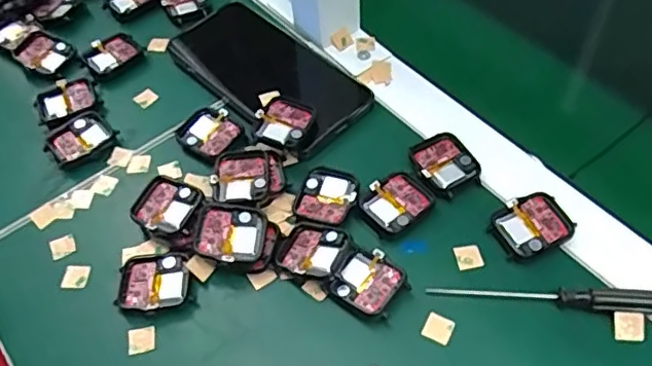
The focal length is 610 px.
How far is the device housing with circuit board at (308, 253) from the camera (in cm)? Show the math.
Edge pixels: (278, 249), (348, 249)
Physical span across the view ~ 4.3 cm
Span in the image = 348 - 278 = 70 px
Depth = focal length * physical span / span in the image = 610 * 4.3 / 70 = 37.5 cm
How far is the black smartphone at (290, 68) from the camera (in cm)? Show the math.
Edge pixels: (190, 27), (342, 132)
Physical span across the view ~ 14.3 cm
Span in the image = sqrt((342 - 190)**2 + (132 - 27)**2) = 185 px
Depth = focal length * physical span / span in the image = 610 * 14.3 / 185 = 47.2 cm
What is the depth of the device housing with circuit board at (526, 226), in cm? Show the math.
Edge pixels: (502, 248), (556, 202)
Physical span across the view ~ 4.4 cm
Span in the image = sqrt((556 - 502)**2 + (248 - 202)**2) = 71 px
Depth = focal length * physical span / span in the image = 610 * 4.4 / 71 = 37.8 cm
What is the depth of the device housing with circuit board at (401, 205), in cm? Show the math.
Edge pixels: (370, 226), (421, 183)
Physical span across the view ~ 4.3 cm
Span in the image = sqrt((421 - 370)**2 + (226 - 183)**2) = 67 px
Depth = focal length * physical span / span in the image = 610 * 4.3 / 67 = 39.1 cm
